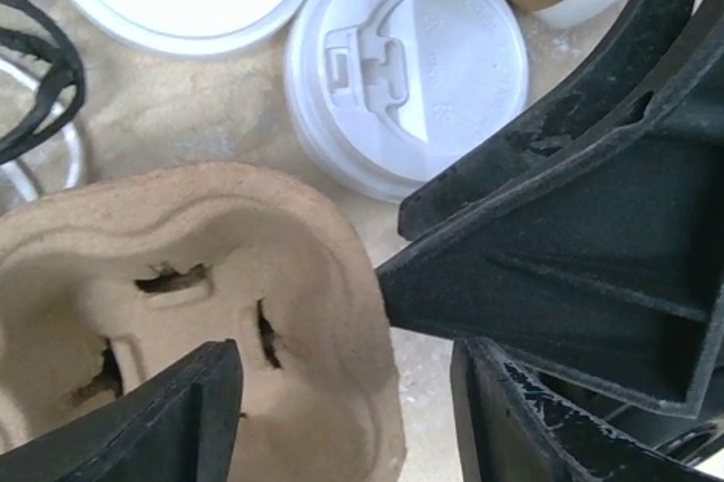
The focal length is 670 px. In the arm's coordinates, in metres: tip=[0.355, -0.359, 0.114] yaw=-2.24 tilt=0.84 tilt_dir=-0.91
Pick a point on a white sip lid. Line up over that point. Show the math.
White sip lid: pixel (406, 27)
Spot straight below the gripper: (329, 337)
Error right in the picture ≈ 0.035 m
Error up in the picture ≈ 0.096 m
Picture right, in the arm's axes = (cos(yaw), sin(yaw)) = (cos(-2.24), sin(-2.24)) = (-0.620, -0.784)
Picture up, in the arm's axes = (-sin(yaw), cos(yaw)) = (0.784, -0.620)
Move = error right × picture right + error up × picture up = 0.035 × (-0.620, -0.784) + 0.096 × (0.784, -0.620) = (0.054, -0.087) m
Goal = tip + move = (0.355, -0.359) + (0.054, -0.087) = (0.409, -0.446) m
Length of the move = √(0.054² + (-0.087)²) = 0.102 m
Lined up to begin with (within 0.02 m)? 0.102 ≥ 0.02, so no
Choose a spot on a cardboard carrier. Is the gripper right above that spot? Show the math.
Cardboard carrier: pixel (14, 329)
Spot straight below the gripper: (329, 337)
Error right in the picture ≈ -0.076 m
Error up in the picture ≈ 0.002 m
Picture right, in the arm's axes = (cos(yaw), sin(yaw)) = (cos(-2.24), sin(-2.24)) = (-0.620, -0.784)
Picture up, in the arm's axes = (-sin(yaw), cos(yaw)) = (0.784, -0.620)
Move = error right × picture right + error up × picture up = -0.076 × (-0.620, -0.784) + 0.002 × (0.784, -0.620) = (0.049, 0.058) m
Goal = tip + move = (0.355, -0.359) + (0.049, 0.058) = (0.404, -0.301) m
Length of the move = √(0.049² + 0.058²) = 0.076 m
Lined up (within 0.02 m)? 0.076 ≥ 0.02, so no
